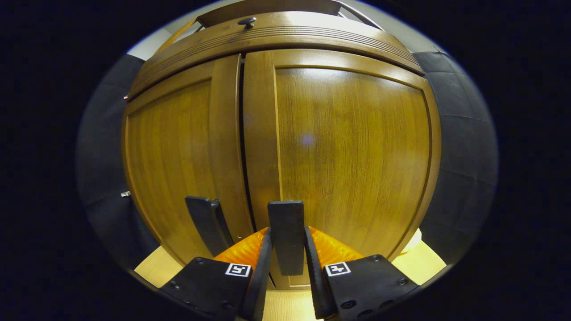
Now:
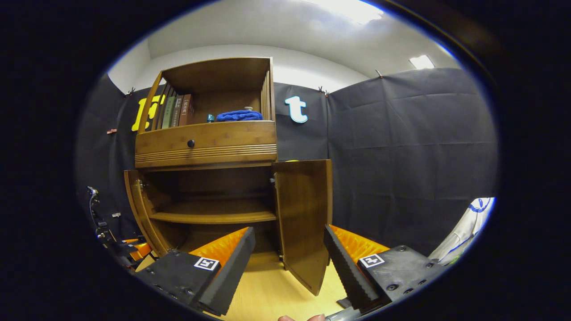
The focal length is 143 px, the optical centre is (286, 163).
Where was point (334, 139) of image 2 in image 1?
hidden
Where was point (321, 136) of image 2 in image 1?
hidden
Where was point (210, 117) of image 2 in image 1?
hidden
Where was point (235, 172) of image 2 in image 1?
hidden
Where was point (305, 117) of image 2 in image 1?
hidden
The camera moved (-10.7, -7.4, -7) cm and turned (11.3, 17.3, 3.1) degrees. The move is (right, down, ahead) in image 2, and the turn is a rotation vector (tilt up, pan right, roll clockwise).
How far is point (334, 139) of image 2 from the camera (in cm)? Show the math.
Match in image 1: hidden, so can't triangulate
Depth ~ 120.3 cm
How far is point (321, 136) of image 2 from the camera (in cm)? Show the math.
Match in image 1: hidden, so can't triangulate
Depth ~ 122.6 cm
